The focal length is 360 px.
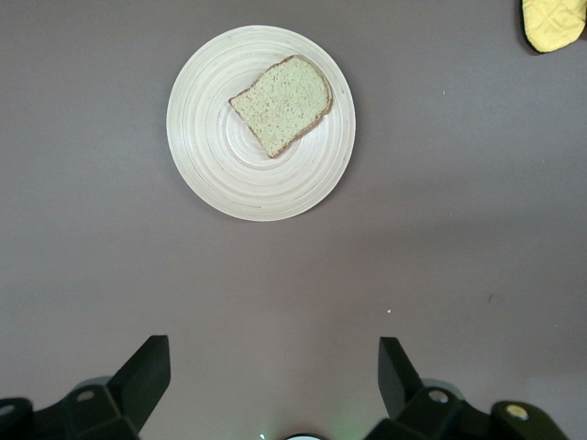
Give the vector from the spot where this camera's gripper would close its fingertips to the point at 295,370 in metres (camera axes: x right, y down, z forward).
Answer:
(0.009, 0.222, 0.521)

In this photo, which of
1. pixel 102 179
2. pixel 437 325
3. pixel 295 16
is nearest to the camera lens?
pixel 295 16

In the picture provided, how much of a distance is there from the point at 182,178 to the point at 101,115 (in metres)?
0.170

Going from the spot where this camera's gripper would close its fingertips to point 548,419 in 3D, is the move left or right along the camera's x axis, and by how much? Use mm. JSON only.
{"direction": "right", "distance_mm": 77}

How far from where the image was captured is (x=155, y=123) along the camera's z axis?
60.3cm

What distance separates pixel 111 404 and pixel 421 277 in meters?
0.616

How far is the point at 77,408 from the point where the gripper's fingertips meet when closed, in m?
0.083

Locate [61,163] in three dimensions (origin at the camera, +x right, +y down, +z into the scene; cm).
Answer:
(-40.9, -10.5, 61.4)

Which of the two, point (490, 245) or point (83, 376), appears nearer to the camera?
point (490, 245)

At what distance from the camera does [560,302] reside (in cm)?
65.4

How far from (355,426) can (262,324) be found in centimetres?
28.7

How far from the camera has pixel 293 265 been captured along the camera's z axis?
0.646 m

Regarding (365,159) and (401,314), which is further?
(401,314)

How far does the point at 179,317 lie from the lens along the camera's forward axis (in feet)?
2.187

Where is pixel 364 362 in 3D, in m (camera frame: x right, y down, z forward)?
(0.131, 0.266, 0.680)

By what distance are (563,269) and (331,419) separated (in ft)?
1.712

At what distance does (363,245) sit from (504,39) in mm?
406

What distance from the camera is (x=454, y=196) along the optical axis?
2.032 feet

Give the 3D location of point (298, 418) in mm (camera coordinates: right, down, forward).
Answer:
(4, 388, 704)

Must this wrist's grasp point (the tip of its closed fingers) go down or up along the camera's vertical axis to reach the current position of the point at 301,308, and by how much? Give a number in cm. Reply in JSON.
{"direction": "down", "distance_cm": 9.5}

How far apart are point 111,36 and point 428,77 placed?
1.722ft

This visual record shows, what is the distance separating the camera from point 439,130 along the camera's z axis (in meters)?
0.599

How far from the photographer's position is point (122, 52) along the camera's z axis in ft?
1.904

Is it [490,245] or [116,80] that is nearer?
[116,80]

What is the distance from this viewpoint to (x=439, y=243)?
635 mm

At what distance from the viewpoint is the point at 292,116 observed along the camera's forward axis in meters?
0.563

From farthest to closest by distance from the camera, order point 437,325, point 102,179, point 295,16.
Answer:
point 437,325, point 102,179, point 295,16
